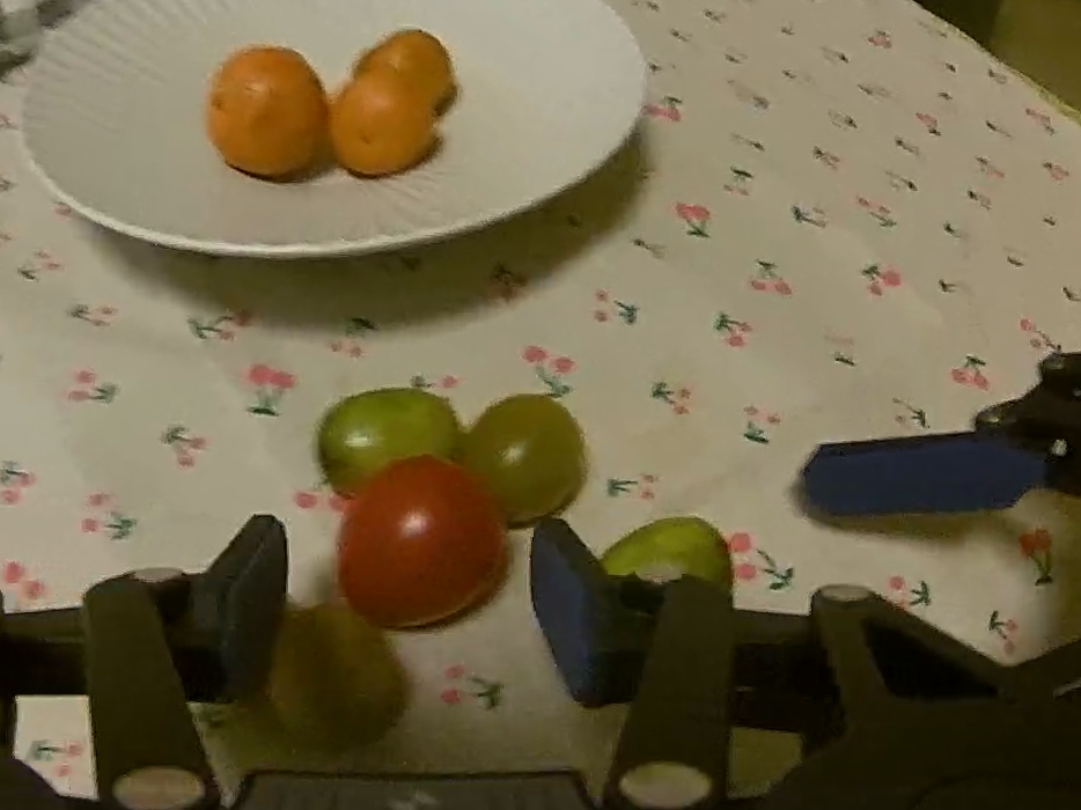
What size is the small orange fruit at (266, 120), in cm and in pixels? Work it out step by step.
Actual size ~ 4.3 cm
Edges: (266, 46), (266, 177)
Size in pixels = 177 - 46 = 131 px
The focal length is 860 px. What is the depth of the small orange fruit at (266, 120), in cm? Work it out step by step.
Depth = focal length * actual size / size in pixels = 860 * 4.3 / 131 = 28.2 cm
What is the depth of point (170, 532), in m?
0.20
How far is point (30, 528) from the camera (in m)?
0.20
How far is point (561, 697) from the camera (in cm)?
17.3
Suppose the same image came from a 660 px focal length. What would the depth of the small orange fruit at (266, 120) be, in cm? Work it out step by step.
Depth = focal length * actual size / size in pixels = 660 * 4.3 / 131 = 21.7 cm
